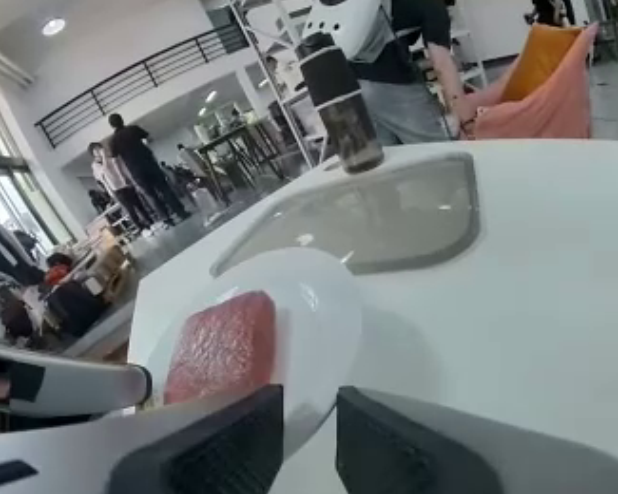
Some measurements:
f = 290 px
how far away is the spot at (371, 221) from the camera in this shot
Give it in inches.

13.4 in

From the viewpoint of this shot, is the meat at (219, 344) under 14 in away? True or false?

true

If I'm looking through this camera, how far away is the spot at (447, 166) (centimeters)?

37.3 cm

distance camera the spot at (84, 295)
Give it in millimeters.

2050 mm

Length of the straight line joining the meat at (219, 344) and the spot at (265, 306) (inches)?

1.2 in

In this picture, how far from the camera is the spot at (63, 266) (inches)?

89.0 in

